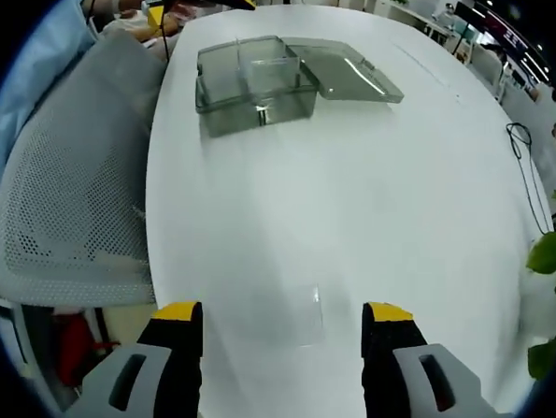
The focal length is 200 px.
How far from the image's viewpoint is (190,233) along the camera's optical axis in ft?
0.506

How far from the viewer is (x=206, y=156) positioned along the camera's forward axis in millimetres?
181

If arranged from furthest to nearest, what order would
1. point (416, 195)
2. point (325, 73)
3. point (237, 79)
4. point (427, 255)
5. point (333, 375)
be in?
1. point (237, 79)
2. point (325, 73)
3. point (416, 195)
4. point (427, 255)
5. point (333, 375)

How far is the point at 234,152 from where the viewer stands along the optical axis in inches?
7.16

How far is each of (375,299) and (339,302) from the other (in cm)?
3.1

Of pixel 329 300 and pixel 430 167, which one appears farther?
pixel 430 167

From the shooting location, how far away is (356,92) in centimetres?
16.4

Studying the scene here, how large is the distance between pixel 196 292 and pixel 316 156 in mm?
158

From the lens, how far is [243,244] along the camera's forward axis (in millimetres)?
150

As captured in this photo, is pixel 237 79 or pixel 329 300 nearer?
pixel 329 300

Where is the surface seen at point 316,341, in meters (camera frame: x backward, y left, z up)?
(-0.122, -0.028, -0.099)

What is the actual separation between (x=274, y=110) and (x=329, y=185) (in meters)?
0.088

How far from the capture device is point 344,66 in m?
0.207

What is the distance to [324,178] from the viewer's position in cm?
17.0

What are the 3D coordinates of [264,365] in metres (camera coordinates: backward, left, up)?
(-0.116, 0.011, -0.118)

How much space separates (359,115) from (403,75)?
20.6cm

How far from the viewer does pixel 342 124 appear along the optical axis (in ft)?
0.638
